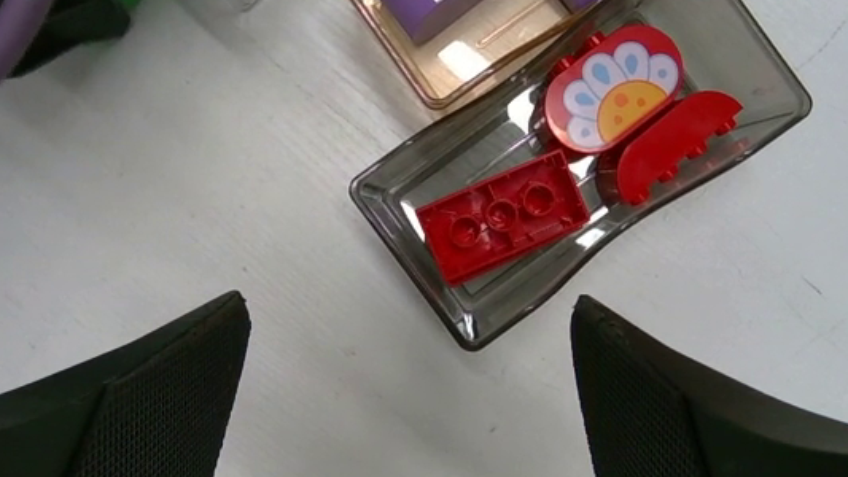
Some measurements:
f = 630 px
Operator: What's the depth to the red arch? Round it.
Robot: about 10 inches
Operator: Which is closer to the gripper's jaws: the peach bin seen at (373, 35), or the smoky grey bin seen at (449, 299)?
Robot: the smoky grey bin
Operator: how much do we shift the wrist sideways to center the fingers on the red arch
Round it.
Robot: 4 inches to the right
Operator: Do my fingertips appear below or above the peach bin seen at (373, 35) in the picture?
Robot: below
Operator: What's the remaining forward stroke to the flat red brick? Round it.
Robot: about 3 inches
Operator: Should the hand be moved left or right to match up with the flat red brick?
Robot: right
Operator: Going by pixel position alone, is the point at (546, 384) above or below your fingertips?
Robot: below
